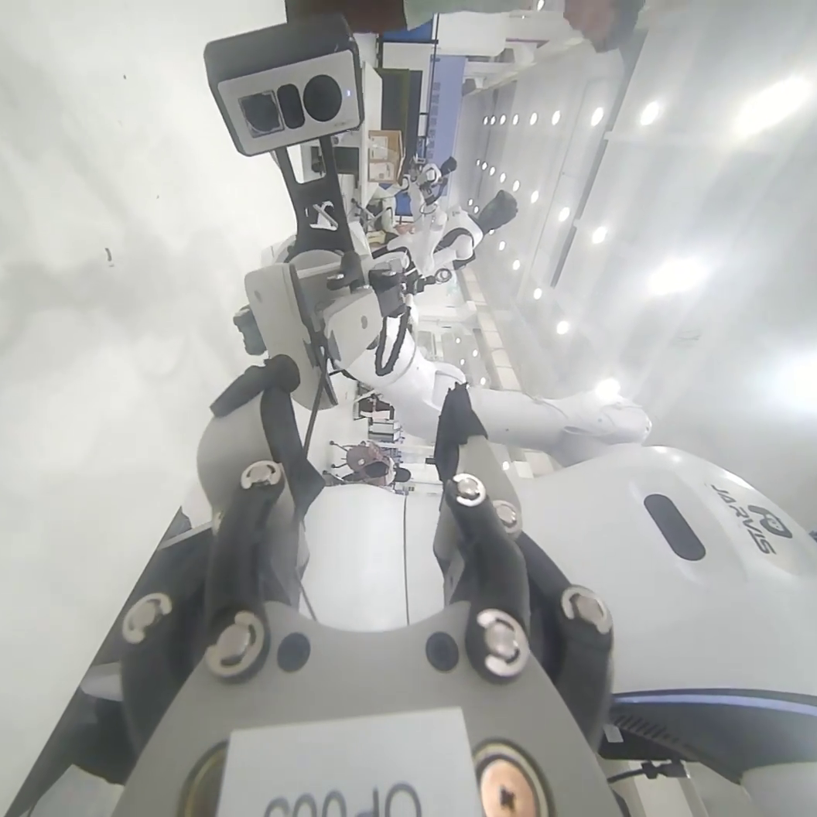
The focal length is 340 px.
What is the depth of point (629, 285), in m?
4.578
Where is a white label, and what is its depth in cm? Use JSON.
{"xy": [349, 766], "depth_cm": 4.5}
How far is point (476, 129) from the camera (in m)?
5.986
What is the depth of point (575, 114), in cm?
519.0
